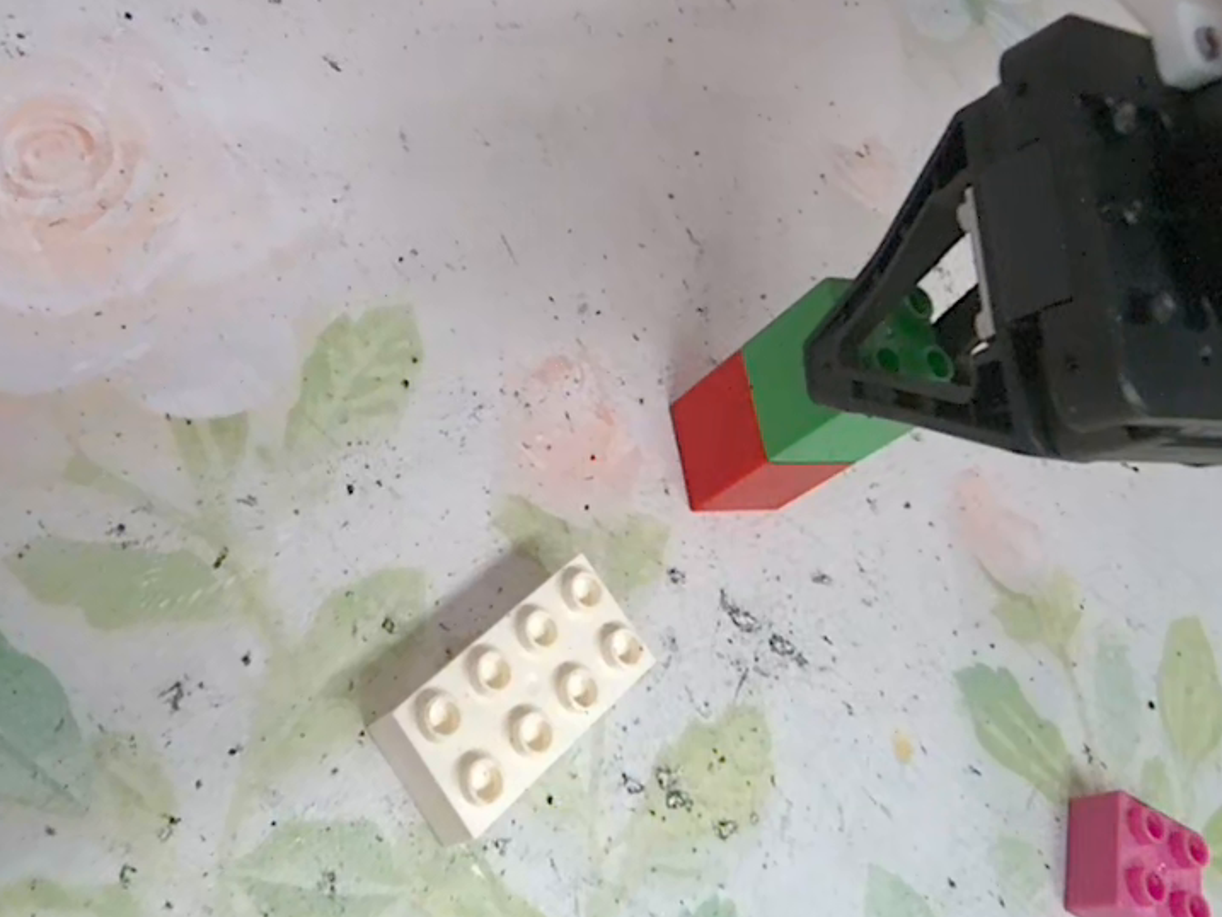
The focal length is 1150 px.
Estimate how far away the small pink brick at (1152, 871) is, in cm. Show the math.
Physical size ≈ 3.8 cm
Edge pixels: (1066, 867), (1202, 874)
Apparent size = √((1202 - 1066)² + (874 - 867)²) = 136 px
Depth = focal length · physical size / apparent size = 1150 · 3.8 / 136 = 32.1 cm
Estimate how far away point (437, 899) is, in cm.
26.0
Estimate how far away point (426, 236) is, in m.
0.333
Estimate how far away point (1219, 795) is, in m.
0.377
